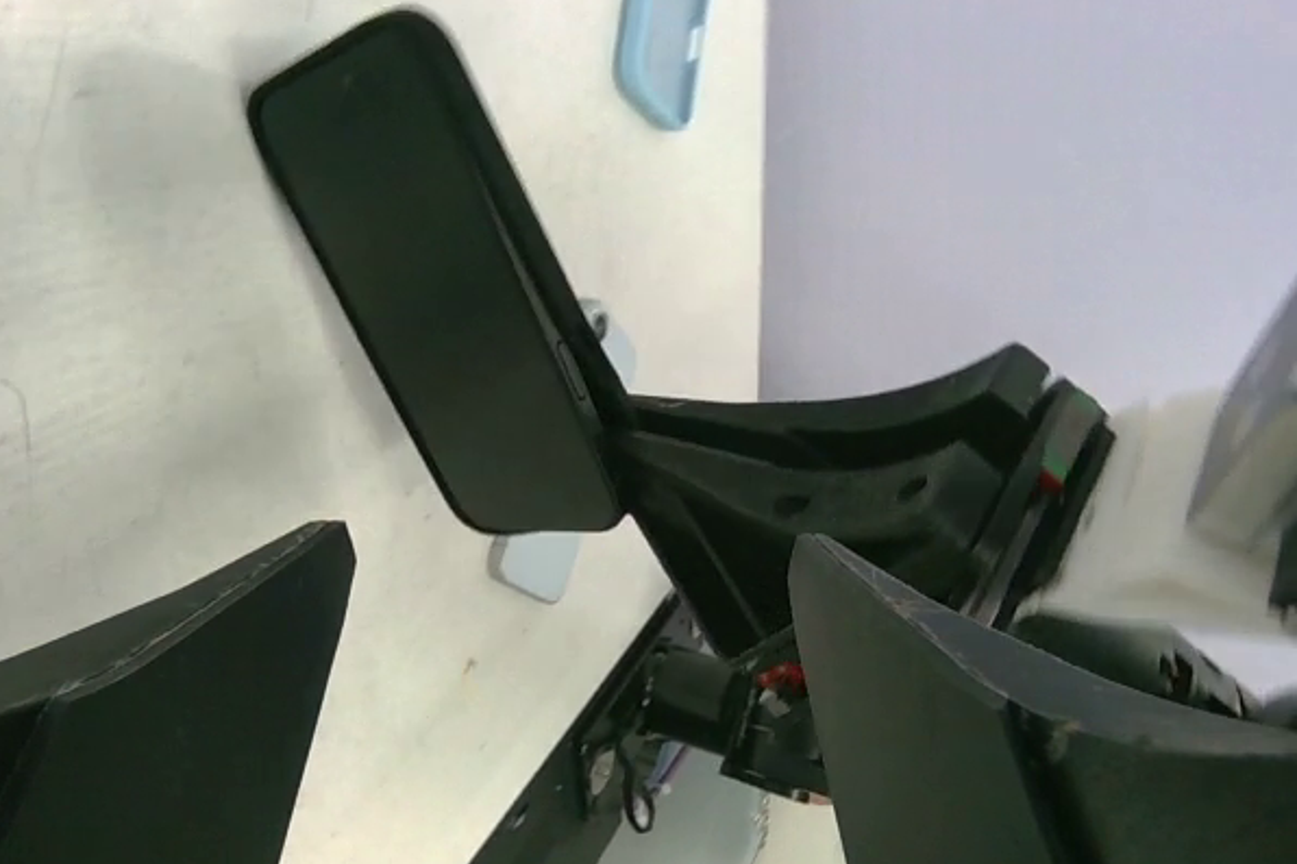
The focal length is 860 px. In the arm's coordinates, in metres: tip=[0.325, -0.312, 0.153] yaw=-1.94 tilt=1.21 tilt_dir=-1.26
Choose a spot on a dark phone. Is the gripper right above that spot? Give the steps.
Dark phone: pixel (366, 129)
Where the gripper would land: (74, 450)
Gap right in the picture ≈ 0.062 m
Gap up in the picture ≈ 0.079 m
Picture right, in the arm's axes = (cos(yaw), sin(yaw)) = (cos(-1.94), sin(-1.94)) = (-0.361, -0.933)
Picture up, in the arm's axes = (-sin(yaw), cos(yaw)) = (0.933, -0.361)
Move = gap right * picture right + gap up * picture up = 0.062 * (-0.361, -0.933) + 0.079 * (0.933, -0.361) = (0.051, -0.086) m
Goal = tip + move = (0.325, -0.312) + (0.051, -0.086) = (0.376, -0.398) m
Distance to move = sqrt(0.051^2 + (-0.086)^2) = 0.100 m
Lined up (within 0.02 m)? 0.100 >= 0.02, so no
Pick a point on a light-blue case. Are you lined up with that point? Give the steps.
Light-blue case: pixel (660, 42)
Where the gripper would land: (74, 450)
Gap right in the picture ≈ 0.327 m
Gap up in the picture ≈ 0.147 m
Picture right, in the arm's axes = (cos(yaw), sin(yaw)) = (cos(-1.94), sin(-1.94)) = (-0.361, -0.933)
Picture up, in the arm's axes = (-sin(yaw), cos(yaw)) = (0.933, -0.361)
Move = gap right * picture right + gap up * picture up = 0.327 * (-0.361, -0.933) + 0.147 * (0.933, -0.361) = (0.019, -0.358) m
Goal = tip + move = (0.325, -0.312) + (0.019, -0.358) = (0.344, -0.670) m
Distance to move = sqrt(0.019^2 + (-0.358)^2) = 0.359 m
Lined up (within 0.02 m)? 0.359 >= 0.02, so no
